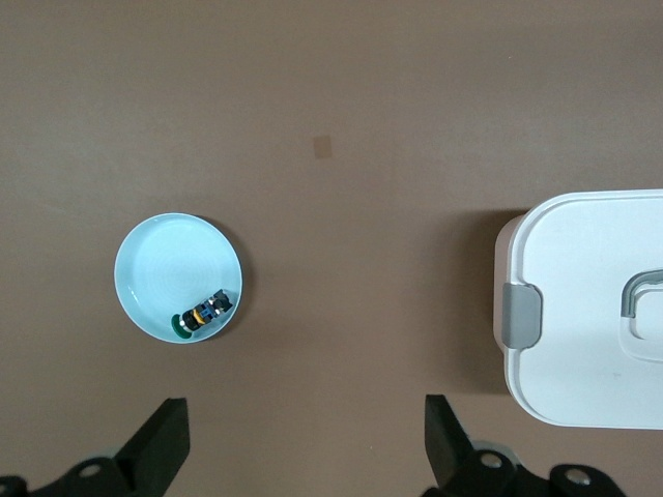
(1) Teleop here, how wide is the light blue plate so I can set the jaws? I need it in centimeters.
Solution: 18.5 cm
